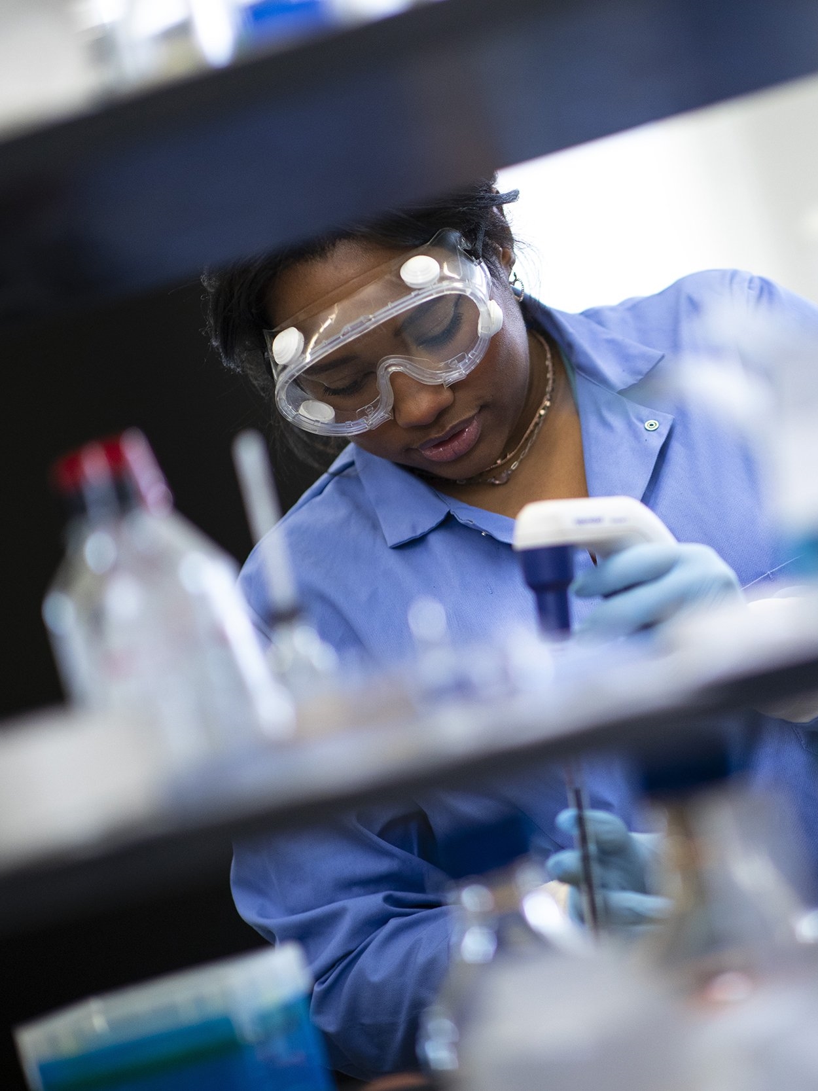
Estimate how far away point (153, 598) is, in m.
1.77
